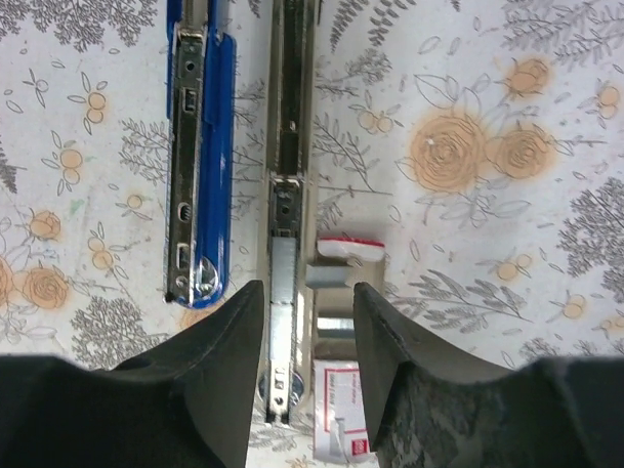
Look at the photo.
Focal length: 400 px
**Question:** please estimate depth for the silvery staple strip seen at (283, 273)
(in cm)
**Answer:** 21.0 cm

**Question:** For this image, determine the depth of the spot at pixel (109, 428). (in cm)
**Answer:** 4.2 cm

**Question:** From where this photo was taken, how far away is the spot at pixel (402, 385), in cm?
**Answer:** 6.9 cm

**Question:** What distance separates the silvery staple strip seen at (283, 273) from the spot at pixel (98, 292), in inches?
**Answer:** 4.8 in

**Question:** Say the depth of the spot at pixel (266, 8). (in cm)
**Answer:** 21.1 cm

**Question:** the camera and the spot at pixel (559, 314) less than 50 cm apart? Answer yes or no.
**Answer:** Yes

